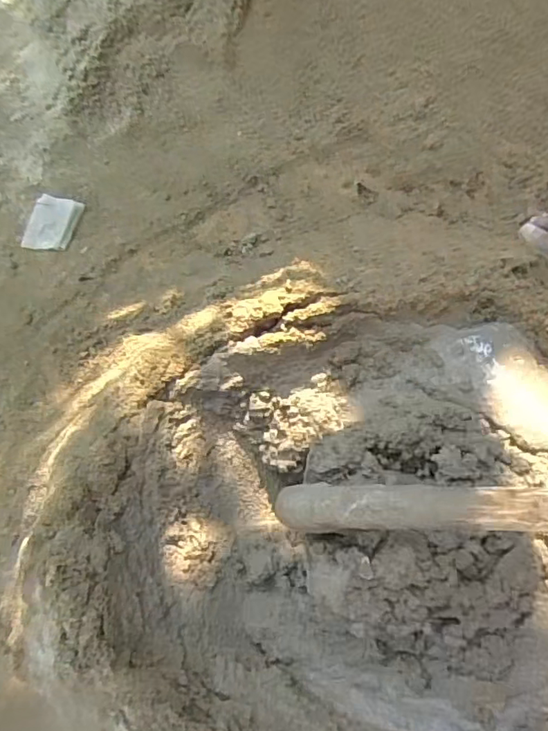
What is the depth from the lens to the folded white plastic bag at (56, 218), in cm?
124.0
